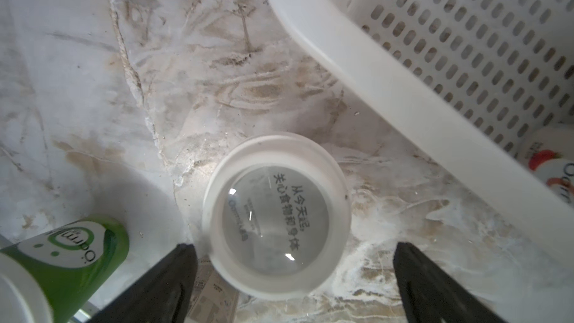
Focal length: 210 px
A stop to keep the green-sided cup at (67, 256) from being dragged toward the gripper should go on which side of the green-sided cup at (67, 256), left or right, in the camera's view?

right

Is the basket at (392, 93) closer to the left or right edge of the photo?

right

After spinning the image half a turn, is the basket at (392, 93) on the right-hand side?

no

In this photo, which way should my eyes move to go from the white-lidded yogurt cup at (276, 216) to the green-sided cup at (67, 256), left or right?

left

